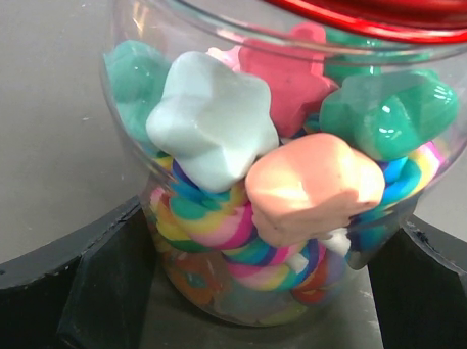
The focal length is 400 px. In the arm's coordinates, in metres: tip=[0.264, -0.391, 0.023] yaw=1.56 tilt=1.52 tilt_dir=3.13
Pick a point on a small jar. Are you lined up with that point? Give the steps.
Small jar: pixel (285, 131)
Going straight down, the gripper lands at: (257, 215)
Offset right in the picture ~ -0.004 m
Offset up in the picture ~ -0.033 m (measured in the arm's xy plane; from this camera angle, the point appears above the landing spot)
Picture right, in the arm's axes = (cos(yaw), sin(yaw)) = (cos(1.56), sin(1.56)) = (0.011, 1.000)
Picture up, in the arm's axes = (-sin(yaw), cos(yaw)) = (-1.000, 0.011)
Move = offset right * picture right + offset up * picture up = -0.004 * (0.011, 1.000) + (-0.033) * (-1.000, 0.011) = (0.033, -0.004) m
New position = tip + move = (0.264, -0.391) + (0.033, -0.004) = (0.297, -0.395) m
Length of the move = sqrt(0.033**2 + (-0.004)**2) = 0.033 m
Lined up (within 0.02 m)? 0.033 >= 0.02, so no
